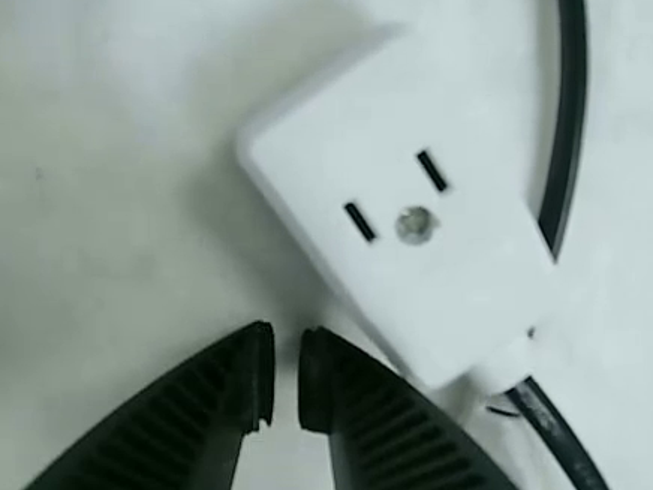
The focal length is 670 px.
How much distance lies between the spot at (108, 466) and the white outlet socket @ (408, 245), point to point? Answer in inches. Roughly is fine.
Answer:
2 inches
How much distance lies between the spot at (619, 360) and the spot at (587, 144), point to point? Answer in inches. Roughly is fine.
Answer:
2 inches
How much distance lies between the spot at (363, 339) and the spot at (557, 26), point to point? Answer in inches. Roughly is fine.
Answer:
3 inches
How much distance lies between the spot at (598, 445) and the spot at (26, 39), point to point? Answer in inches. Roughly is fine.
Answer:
5 inches
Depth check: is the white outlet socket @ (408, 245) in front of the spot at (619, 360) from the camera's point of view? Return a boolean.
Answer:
true
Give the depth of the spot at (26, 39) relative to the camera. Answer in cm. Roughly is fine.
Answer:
12 centimeters
